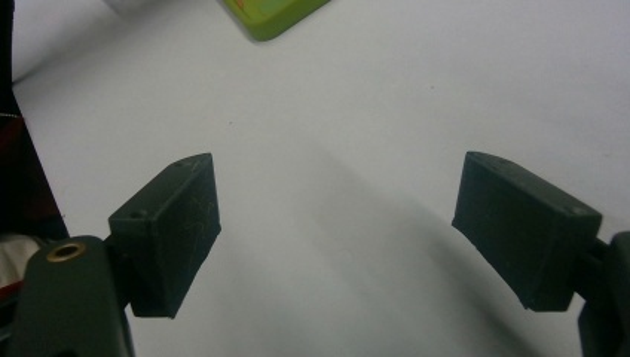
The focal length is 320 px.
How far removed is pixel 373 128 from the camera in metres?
0.152

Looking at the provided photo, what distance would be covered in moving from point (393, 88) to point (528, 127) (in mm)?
61

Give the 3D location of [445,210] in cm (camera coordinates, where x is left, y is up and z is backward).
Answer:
(-5.0, -1.2, -12.3)

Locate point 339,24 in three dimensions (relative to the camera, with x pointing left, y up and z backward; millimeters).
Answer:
(-16, 94, -196)

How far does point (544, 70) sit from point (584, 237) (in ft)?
0.335

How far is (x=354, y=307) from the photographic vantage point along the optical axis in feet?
0.385

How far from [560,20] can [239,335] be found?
19.5 centimetres

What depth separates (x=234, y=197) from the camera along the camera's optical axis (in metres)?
0.161

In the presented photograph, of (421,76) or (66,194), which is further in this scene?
(66,194)

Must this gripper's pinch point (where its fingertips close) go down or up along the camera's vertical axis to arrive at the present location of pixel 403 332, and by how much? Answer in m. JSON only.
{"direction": "down", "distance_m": 0.043}

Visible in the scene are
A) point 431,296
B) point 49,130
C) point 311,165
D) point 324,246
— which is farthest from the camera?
point 49,130

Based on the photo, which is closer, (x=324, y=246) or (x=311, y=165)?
(x=324, y=246)

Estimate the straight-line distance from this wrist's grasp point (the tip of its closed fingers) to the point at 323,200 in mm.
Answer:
31

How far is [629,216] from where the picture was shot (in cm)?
10.2

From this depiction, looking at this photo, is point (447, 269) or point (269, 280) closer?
point (447, 269)

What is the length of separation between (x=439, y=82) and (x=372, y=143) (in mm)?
44

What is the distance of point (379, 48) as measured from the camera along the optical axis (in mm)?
175

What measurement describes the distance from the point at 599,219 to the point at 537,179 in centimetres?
1.7

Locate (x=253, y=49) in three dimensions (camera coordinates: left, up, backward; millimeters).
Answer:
(40, 86, -213)

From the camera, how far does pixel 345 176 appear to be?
14.5 cm

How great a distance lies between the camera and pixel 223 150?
0.178 m

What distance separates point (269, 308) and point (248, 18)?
17.9cm

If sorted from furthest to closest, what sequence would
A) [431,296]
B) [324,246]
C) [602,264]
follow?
[324,246]
[431,296]
[602,264]

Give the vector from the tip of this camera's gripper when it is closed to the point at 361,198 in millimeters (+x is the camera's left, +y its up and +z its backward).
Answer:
(-11, 0, -25)

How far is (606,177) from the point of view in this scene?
4.30 inches

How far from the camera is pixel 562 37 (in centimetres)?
14.0

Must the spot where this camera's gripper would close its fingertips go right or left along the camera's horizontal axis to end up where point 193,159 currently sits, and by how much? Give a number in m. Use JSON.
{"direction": "left", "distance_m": 0.045}
